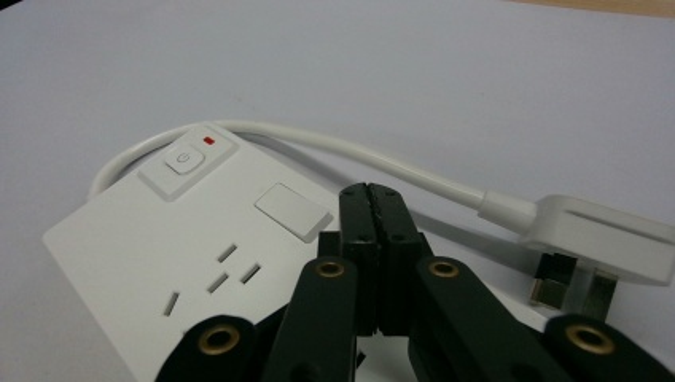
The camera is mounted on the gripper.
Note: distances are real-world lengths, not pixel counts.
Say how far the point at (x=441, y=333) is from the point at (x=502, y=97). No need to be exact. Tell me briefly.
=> Straight line: 17 cm.
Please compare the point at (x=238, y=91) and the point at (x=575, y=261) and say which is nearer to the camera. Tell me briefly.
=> the point at (x=575, y=261)
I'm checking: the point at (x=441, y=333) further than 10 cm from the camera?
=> No.
